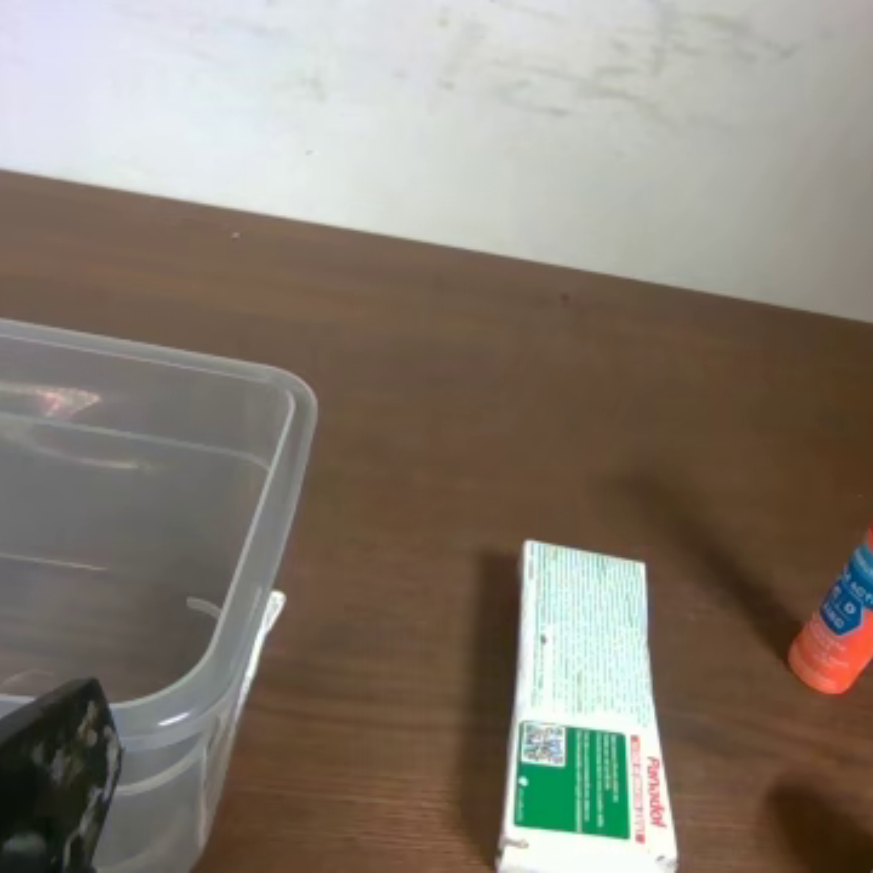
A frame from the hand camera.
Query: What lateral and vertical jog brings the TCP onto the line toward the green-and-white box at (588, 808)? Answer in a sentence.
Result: Depth aside, aligning with the green-and-white box at (588, 808) needs a move of 3 cm to the right and 12 cm down.
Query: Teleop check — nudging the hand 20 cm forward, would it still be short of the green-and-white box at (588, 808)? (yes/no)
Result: no
